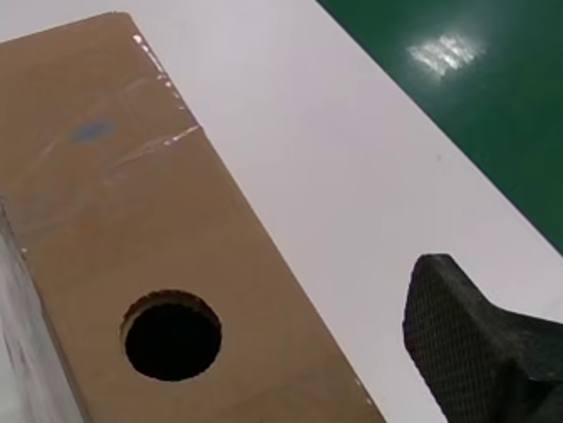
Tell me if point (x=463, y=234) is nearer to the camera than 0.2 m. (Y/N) N
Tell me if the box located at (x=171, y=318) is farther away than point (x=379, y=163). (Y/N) N
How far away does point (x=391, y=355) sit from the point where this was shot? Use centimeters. Roughly 39.2 cm from the viewpoint.
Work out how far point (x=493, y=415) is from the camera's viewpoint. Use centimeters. It's 12.6 cm away.
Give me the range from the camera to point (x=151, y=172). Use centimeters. Looks like 15.4 cm.
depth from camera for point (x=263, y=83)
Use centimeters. The camera is 48.2 cm from point (x=263, y=83).
